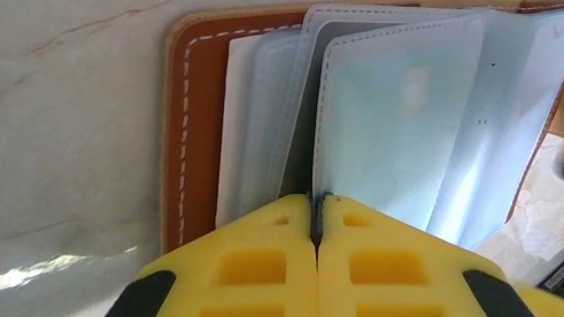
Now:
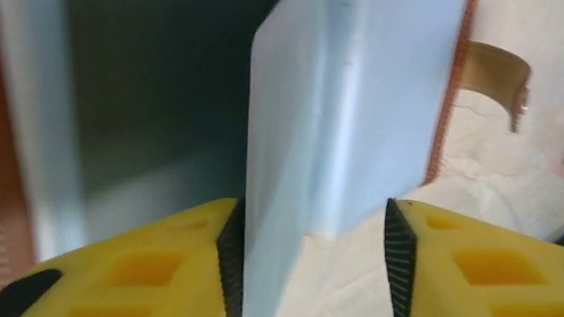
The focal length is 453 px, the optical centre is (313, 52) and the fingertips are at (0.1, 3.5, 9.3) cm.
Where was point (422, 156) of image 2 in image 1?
[505, 200]
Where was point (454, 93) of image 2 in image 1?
[542, 139]
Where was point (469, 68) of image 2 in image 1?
[557, 114]
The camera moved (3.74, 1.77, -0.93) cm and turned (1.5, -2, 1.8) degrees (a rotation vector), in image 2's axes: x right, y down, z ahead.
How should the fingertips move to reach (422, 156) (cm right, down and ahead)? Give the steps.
Same point in image 1: (505, 200)
Lens distortion: small
Corrected for the turn = (505, 200) rotated by (-1.5, 2, -1.8) degrees = (531, 209)
Shift in x = 531 − 422 = 109 px
Pixels from centre = 531 − 313 = 218 px
Depth = (focal length × move right − pixels from centre × move ahead) ÷ shift = (453 × 3.74 − 218 × (-0.93)) ÷ 109 = (1694.22 − (-202.74)) ÷ 109 = 1896.96 ÷ 109 = 17.4 cm
Right of the camera = (x − centre x) × depth ÷ focal length = (422 − 313) × 17.4 ÷ 453 = 4.2 cm
Down from the camera = (y − centre y) × depth ÷ focal length = (156 − 52) × 17.4 ÷ 453 = 4.0 cm
Offset = (right, down, depth) − fingertips = (4.2, 4.0, 17.4) − (0.1, 3.5, 9.3) = (4.1, 0.5, 8.1) cm
Between the fingers? no
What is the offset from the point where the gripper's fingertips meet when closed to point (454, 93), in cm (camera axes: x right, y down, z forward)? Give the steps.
Same point in image 1: (542, 139)
Lens distortion: small
Corrected for the turn = (542, 139) rotated by (-1.5, 2, -1.8) degrees = (566, 145)
Shift in x = 566 − 454 = 112 px
Pixels from centre = 566 − 313 = 253 px
Depth = (focal length × move right − pixels from centre × move ahead) ÷ shift = (453 × 3.74 − 253 × (-0.93)) ÷ 112 = (1694.22 − (-235.29)) ÷ 112 = 1929.51 ÷ 112 = 17.2 cm
Right of the camera = (x − centre x) × depth ÷ focal length = (454 − 313) × 17.2 ÷ 453 = 5.4 cm
Down from the camera = (y − centre y) × depth ÷ focal length = (93 − 52) × 17.2 ÷ 453 = 1.6 cm
Offset = (right, down, depth) − fingertips = (5.4, 1.6, 17.2) − (0.1, 3.5, 9.3) = (5.3, -1.9, 7.9) cm
Between the fingers? no
